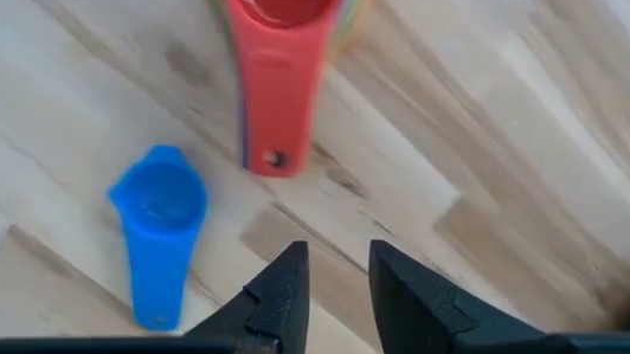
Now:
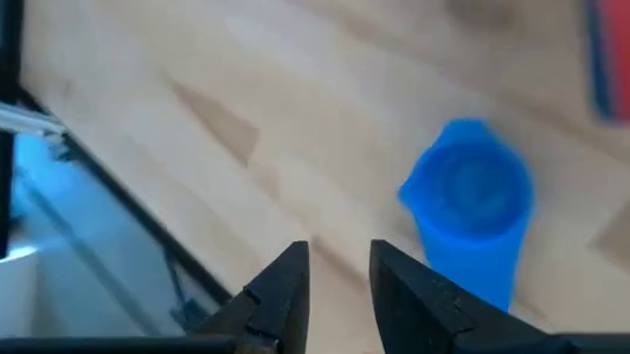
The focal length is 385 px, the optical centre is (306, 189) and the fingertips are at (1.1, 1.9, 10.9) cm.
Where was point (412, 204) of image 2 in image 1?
[120, 203]
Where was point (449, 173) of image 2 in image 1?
[150, 183]
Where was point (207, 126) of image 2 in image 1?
out of view
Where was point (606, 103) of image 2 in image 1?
[246, 163]
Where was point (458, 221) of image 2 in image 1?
[155, 219]
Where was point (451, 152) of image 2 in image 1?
[154, 168]
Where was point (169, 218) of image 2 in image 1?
out of view
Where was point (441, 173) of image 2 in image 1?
[144, 182]
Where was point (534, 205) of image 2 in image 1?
[206, 211]
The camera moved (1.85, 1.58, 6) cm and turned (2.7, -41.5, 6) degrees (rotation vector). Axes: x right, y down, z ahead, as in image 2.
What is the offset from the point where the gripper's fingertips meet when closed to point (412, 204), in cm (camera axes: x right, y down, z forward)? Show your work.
Match in image 1: (120, 203)
Lens distortion: small
Without the rotation = (120, 203) rotated by (-2.7, 41.5, -6) degrees = (417, 224)
Disparity in y = 224 − 204 = 20 px
Pixels from centre = 224 − 189 = 35 px
Depth = (focal length × move down − pixels from centre × move ahead) ÷ disparity = (385 × 1.58 − 35 × 6) ÷ 20 = (608.3 − 210) ÷ 20 = 398.3 ÷ 20 = 19.9 cm
Right of the camera = (x − centre x) × depth ÷ focal length = (412 − 306) × 19.9 ÷ 385 = 5.5 cm
Down from the camera = (y − centre y) × depth ÷ focal length = (204 − 189) × 19.9 ÷ 385 = 0.8 cm
Offset = (right, down, depth) − fingertips = (5.5, 0.8, 19.9) − (1.1, 1.9, 10.9) = (4.4, -1.1, 9.0) cm
Between the fingers? no
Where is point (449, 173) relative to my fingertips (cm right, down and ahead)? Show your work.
Match in image 1: (150, 183)
Lens distortion: small
Without the rotation = (150, 183) rotated by (-2.7, 41.5, -6) degrees = (443, 203)
Disparity in y = 203 − 173 = 30 px
Pixels from centre = 203 − 189 = 14 px
Depth = (focal length × move down − pixels from centre × move ahead) ÷ disparity = (385 × 1.58 − 14 × 6) ÷ 30 = (608.3 − 84) ÷ 30 = 524.3 ÷ 30 = 17.5 cm
Right of the camera = (x − centre x) × depth ÷ focal length = (449 − 306) × 17.5 ÷ 385 = 6.5 cm
Down from the camera = (y − centre y) × depth ÷ focal length = (173 − 189) × 17.5 ÷ 385 = -0.7 cm
Offset = (right, down, depth) − fingertips = (6.5, -0.7, 17.5) − (1.1, 1.9, 10.9) = (5.4, -2.6, 6.6) cm
Between the fingers? no
